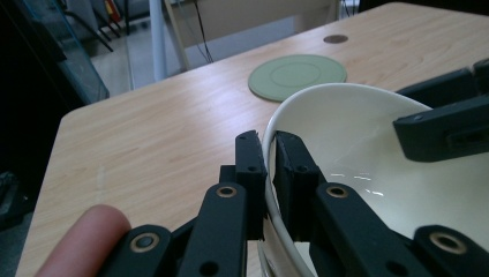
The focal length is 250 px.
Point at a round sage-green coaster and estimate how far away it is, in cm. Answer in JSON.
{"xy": [290, 73], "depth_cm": 42.2}
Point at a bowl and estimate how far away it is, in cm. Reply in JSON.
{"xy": [340, 115], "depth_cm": 13.2}
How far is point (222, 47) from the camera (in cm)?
231.5
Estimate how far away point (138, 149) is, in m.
0.34
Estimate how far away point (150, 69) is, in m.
2.25
